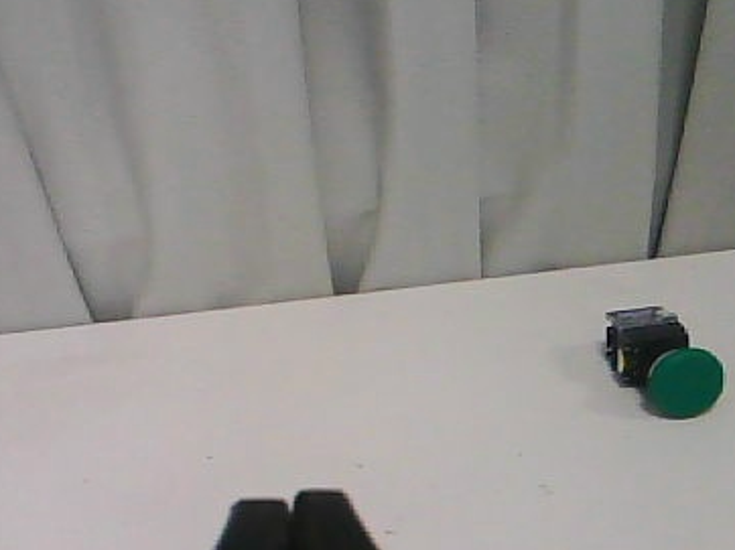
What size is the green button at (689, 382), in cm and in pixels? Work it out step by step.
True size ~ 3.6 cm
Edge pixels: (648, 382), (723, 382)
Size in the image = 723 - 648 = 75 px
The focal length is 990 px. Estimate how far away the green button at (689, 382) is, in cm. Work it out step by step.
Depth = focal length * true size / size in the image = 990 * 3.6 / 75 = 47.5 cm
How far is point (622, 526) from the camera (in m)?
0.44
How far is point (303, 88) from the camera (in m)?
0.61
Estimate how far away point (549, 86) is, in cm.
62.5
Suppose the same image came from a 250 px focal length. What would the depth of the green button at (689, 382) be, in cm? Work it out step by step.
Depth = focal length * true size / size in the image = 250 * 3.6 / 75 = 12.0 cm
